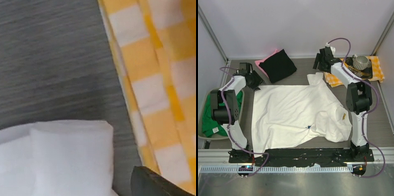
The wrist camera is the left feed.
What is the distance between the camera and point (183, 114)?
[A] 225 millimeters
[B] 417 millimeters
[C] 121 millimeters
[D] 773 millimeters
[A]
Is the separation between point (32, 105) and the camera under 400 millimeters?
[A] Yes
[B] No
[A]
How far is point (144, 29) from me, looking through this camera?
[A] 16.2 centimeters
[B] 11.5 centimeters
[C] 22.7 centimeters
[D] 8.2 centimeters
[C]
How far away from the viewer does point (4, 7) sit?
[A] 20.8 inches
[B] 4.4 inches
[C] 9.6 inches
[C]
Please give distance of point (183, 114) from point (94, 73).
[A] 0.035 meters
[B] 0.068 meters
[B]
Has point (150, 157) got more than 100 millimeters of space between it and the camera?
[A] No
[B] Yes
[B]
